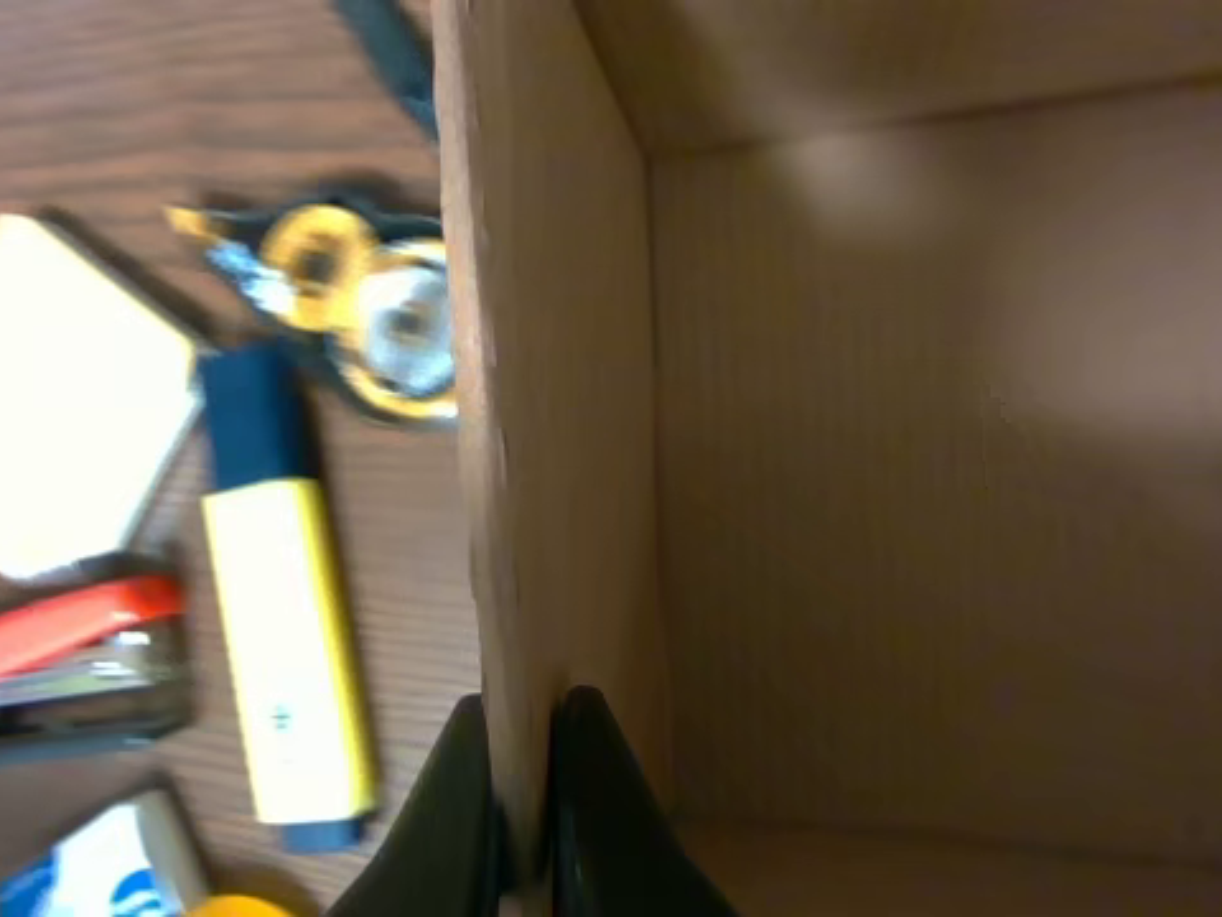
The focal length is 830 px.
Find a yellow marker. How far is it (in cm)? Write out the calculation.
Location: (281, 599)
Edge pixels: (238, 350), (325, 849)
Size in the image = √((325 - 238)² + (849 - 350)²) = 507 px
True size ≈ 11.4 cm
Depth = focal length × true size / size in the image = 830 × 11.4 / 507 = 18.7 cm
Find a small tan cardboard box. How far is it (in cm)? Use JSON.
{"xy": [892, 255], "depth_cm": 15.0}
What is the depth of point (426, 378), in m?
0.180
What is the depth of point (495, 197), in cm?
7.2
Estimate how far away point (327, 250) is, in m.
0.188
